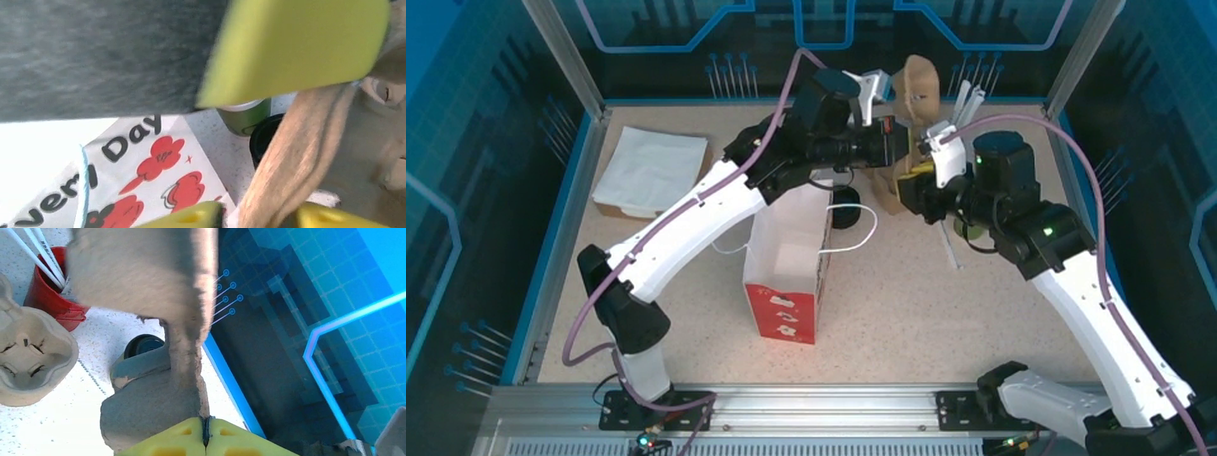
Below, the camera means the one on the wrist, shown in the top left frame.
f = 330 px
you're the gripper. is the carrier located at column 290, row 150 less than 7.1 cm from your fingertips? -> Yes
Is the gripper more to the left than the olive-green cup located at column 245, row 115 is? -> No
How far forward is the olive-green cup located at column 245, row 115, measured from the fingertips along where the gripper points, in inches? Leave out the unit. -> 11
